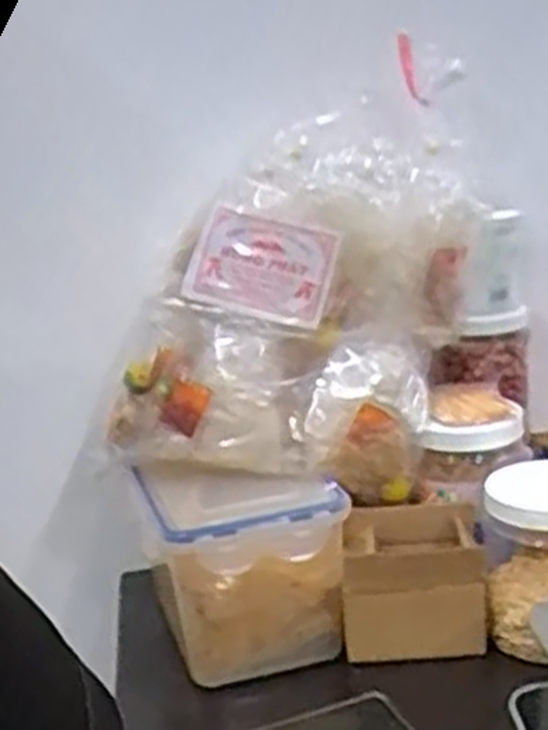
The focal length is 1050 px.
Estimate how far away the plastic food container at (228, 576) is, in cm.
78.2
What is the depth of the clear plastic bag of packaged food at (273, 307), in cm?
78.5
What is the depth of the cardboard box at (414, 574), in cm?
77.1
